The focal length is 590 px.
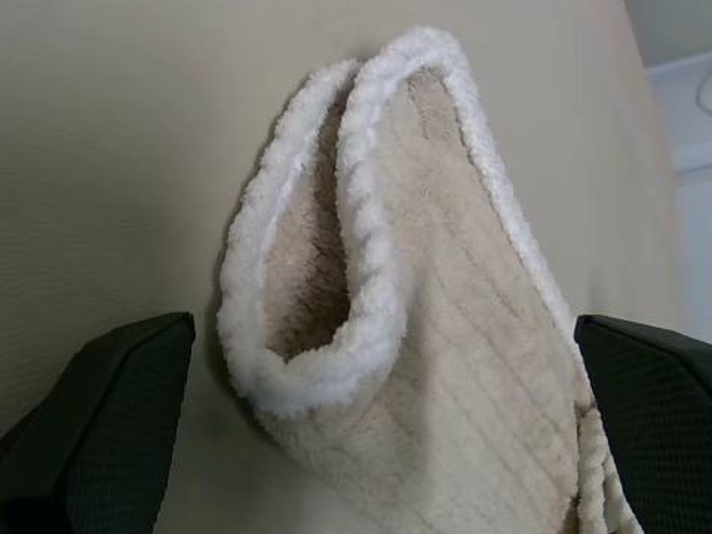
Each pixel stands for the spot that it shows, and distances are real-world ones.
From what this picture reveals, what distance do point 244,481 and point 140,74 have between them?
70mm

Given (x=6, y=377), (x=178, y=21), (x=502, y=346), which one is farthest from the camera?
(x=502, y=346)

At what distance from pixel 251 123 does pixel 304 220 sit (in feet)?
0.069

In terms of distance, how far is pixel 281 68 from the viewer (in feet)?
0.391

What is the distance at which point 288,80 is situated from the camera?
122 millimetres

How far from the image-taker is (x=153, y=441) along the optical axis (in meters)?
0.077

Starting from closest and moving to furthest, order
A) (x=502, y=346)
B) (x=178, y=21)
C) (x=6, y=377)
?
(x=6, y=377)
(x=178, y=21)
(x=502, y=346)

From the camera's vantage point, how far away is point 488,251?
0.557 ft

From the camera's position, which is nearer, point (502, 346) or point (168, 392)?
point (168, 392)

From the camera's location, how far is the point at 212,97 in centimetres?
10.5

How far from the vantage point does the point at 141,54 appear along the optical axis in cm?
9.5

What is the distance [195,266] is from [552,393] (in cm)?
14.1

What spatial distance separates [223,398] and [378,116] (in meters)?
0.063

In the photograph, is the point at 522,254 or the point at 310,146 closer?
the point at 310,146

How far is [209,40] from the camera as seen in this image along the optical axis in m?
0.107

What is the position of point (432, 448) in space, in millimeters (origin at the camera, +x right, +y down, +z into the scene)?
(17, 40, 129)

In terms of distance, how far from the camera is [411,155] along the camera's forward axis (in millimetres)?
137

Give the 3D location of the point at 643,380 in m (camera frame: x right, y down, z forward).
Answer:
(0.041, 0.016, 0.084)

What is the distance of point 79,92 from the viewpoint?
0.282ft

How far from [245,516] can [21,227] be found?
0.058 m

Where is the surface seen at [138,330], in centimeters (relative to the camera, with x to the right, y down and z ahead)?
(-2.9, 0.8, 7.7)

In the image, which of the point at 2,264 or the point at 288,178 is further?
the point at 288,178

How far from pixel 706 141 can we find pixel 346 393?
996 mm
